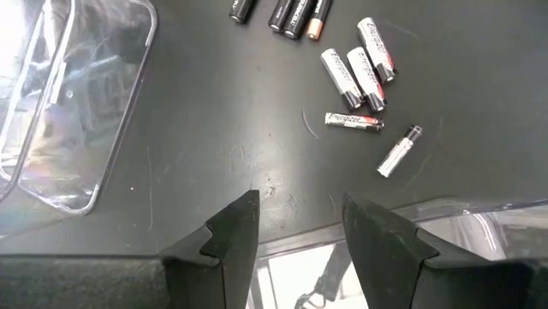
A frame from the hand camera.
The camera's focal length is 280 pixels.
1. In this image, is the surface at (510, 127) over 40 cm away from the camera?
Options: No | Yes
No
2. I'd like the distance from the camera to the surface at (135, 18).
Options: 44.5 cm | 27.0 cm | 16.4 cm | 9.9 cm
27.0 cm
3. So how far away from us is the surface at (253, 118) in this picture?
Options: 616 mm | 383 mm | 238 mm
238 mm
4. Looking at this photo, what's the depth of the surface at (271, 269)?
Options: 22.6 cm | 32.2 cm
22.6 cm
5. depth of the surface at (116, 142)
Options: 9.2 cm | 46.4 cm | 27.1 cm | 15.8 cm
27.1 cm
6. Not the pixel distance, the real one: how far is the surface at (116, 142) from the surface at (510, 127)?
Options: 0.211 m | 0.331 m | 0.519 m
0.331 m
